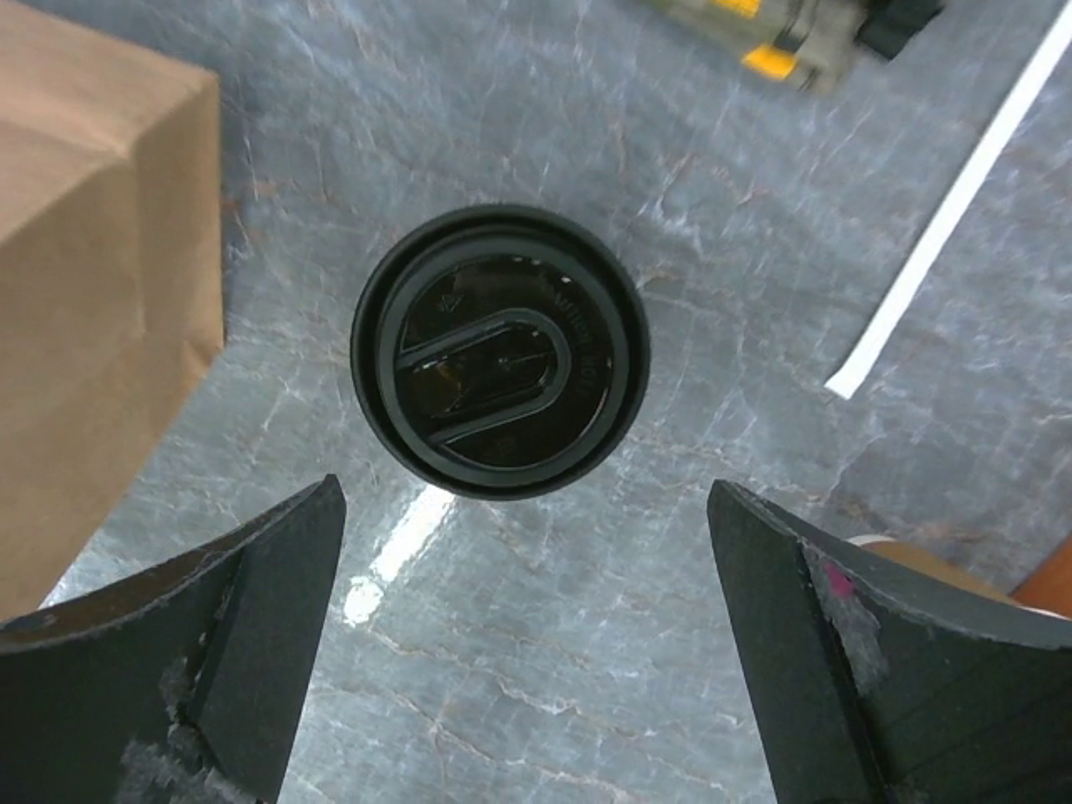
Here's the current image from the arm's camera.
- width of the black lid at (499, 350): 8 cm
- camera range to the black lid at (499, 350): 18 cm
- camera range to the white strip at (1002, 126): 28 cm
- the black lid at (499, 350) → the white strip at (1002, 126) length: 25 cm
